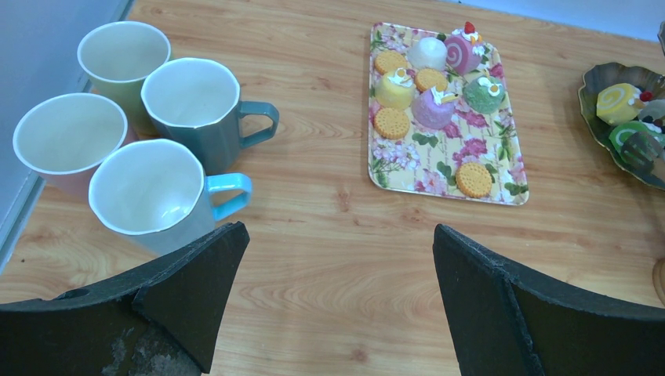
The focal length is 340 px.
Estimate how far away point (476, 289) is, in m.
0.104
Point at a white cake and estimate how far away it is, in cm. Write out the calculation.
Position in the image: (428, 52)
Edge pixels: (408, 51), (446, 54)
Apparent span = √((446 − 408)² + (54 − 51)²) = 38 px
Actual span ≈ 5.7 cm
Distance = focal length × actual span / apparent span = 340 × 5.7 / 38 = 51.0 cm
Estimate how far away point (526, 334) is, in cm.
7.7
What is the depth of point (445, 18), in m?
0.589
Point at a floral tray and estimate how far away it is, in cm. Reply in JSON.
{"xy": [416, 160], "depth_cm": 44.2}
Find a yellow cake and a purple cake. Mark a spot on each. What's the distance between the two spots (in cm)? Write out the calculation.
Yellow cake: pixel (395, 86), depth ≈ 45.5 cm
Purple cake: pixel (433, 106), depth ≈ 44.8 cm
Gap across the image ≈ 5.6 cm
Depth gap = 45.5 − 44.8 = 0.7 cm
Total distance = √(gap across the image² + depth gap²) = √(5.6² + 0.7²) = 5.6 cm
